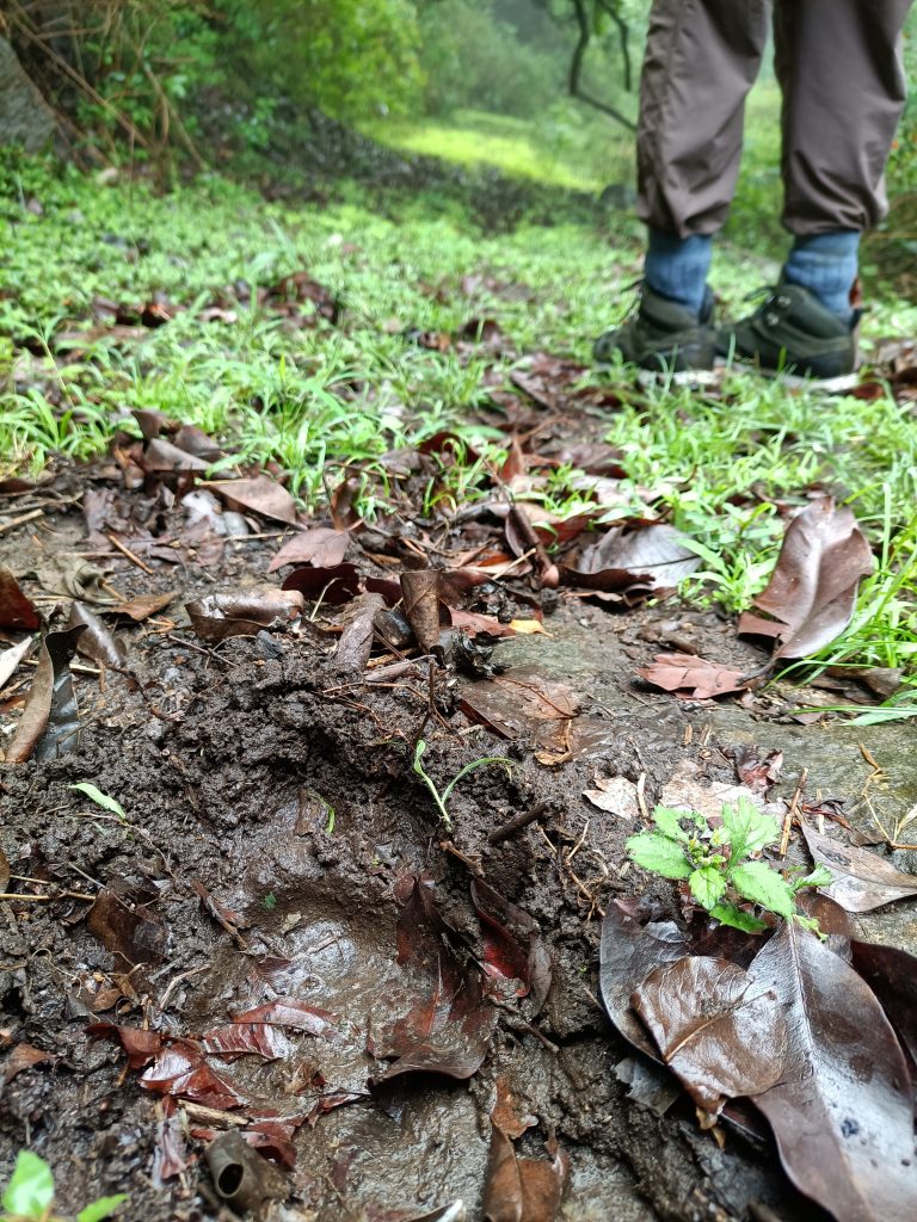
[request] will need to grip the blue sock located at 678,267, how wide is it
Round it. Reply in plain English.
[reply] That'd be about 0.1 metres.
[request] How far away does the hiking boot located at 793,337 sit from the point where this was shot? Round it. Reply in plain English.
[reply] The hiking boot located at 793,337 sits about 1.5 metres away.
[request] Find the distance between the blue sock located at 678,267 and the camera. Round it. Reply in plain English.
[reply] Looks like 1.5 metres.
